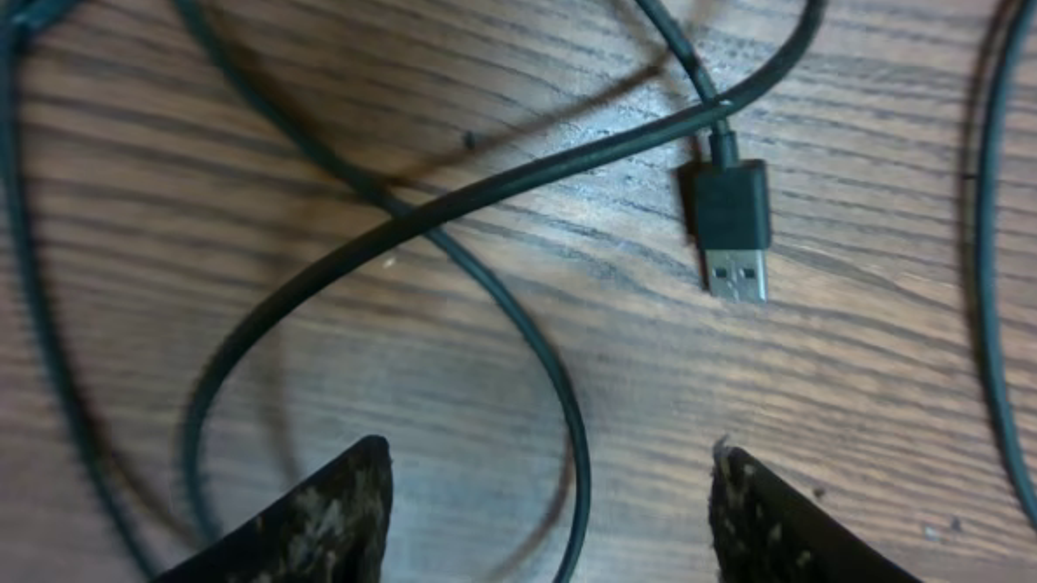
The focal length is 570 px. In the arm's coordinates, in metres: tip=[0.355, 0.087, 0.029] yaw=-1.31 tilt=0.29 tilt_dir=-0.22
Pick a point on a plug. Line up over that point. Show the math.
Plug: pixel (727, 189)
Going straight down, the gripper lands at: (535, 386)
Gap right in the picture ≈ 0.038 m
Gap up in the picture ≈ 0.046 m
Picture right, in the arm's axes = (cos(yaw), sin(yaw)) = (cos(-1.31), sin(-1.31)) = (0.258, -0.966)
Picture up, in the arm's axes = (-sin(yaw), cos(yaw)) = (0.966, 0.258)
Move = gap right × picture right + gap up × picture up = 0.038 × (0.258, -0.966) + 0.046 × (0.966, 0.258) = (0.054, -0.025) m
Goal = tip + move = (0.355, 0.087) + (0.054, -0.025) = (0.409, 0.062) m
Length of the move = √(0.054² + (-0.025)²) = 0.060 m
Lined up before moving (within 0.02 m)? 0.060 ≥ 0.02, so no
